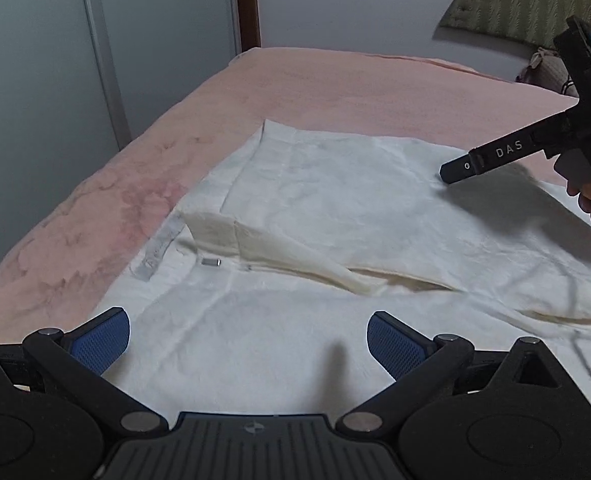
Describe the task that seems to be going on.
A white cloth or garment seems to be getting spread out or folded on a pink surface.
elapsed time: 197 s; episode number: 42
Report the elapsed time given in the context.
197 s
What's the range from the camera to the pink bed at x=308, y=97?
Around 0.448 meters
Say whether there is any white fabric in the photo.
Yes, there is white fabric in view.
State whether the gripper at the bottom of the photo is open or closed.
The gripper is open, with its two fingers well apart.
